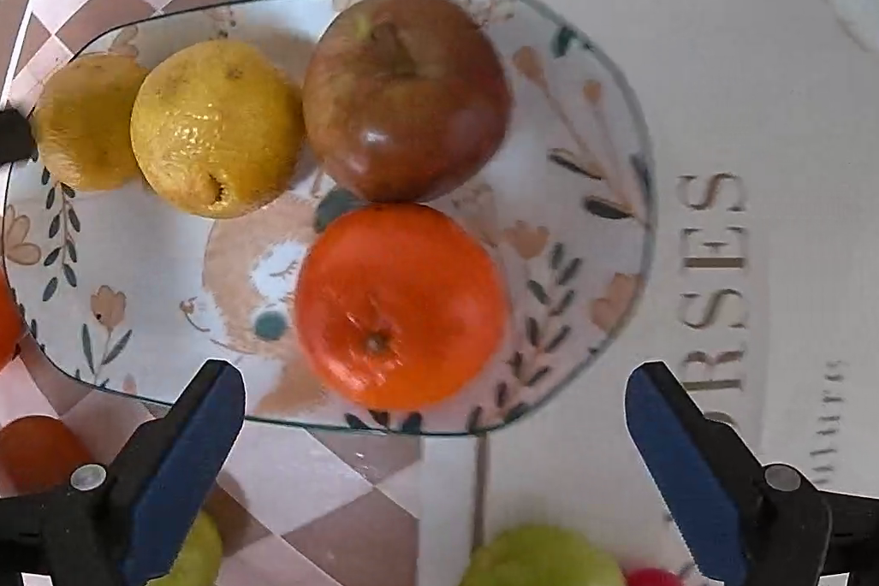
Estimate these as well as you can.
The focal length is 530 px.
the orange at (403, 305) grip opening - 6 cm
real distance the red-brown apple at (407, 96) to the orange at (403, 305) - 6 cm
